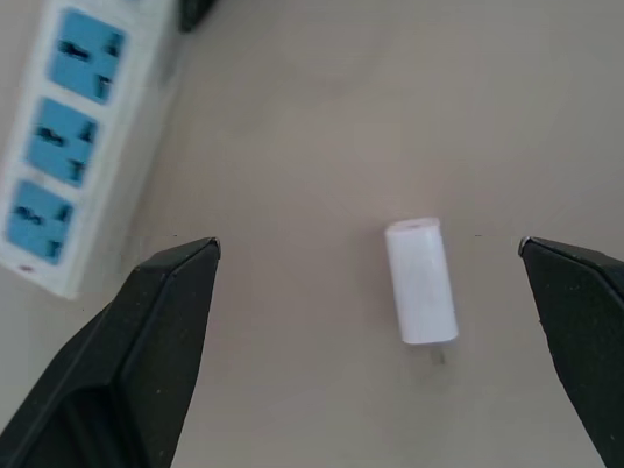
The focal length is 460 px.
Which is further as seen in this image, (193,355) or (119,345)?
(193,355)

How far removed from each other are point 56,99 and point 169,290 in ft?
0.58

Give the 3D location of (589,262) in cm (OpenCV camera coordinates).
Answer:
(4.8, 0.5, 7.8)

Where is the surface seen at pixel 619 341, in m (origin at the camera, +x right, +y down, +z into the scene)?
(0.047, 0.016, 0.069)

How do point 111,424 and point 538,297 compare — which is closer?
point 111,424

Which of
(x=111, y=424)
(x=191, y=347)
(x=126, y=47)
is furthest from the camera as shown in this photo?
(x=126, y=47)

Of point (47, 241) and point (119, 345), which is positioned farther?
point (47, 241)

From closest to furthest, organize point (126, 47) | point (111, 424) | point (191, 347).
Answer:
point (111, 424), point (191, 347), point (126, 47)

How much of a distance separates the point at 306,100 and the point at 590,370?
172 mm

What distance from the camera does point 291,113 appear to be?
219mm

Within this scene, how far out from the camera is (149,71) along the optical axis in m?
0.20

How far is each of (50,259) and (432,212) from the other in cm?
18.3

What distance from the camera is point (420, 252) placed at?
18.4 centimetres

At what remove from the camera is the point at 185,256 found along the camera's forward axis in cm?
8.5

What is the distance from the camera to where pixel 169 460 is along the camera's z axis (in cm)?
7.5

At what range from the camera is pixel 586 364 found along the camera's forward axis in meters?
0.08

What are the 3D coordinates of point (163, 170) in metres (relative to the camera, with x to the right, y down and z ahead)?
(-0.078, -0.034, 0.244)

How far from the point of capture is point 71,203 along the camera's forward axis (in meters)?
0.21

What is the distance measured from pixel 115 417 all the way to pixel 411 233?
14.2 centimetres

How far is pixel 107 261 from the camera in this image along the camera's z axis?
250 millimetres

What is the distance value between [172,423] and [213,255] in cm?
3.6

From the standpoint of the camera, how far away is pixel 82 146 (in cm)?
20.8

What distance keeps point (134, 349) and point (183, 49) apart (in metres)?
0.20
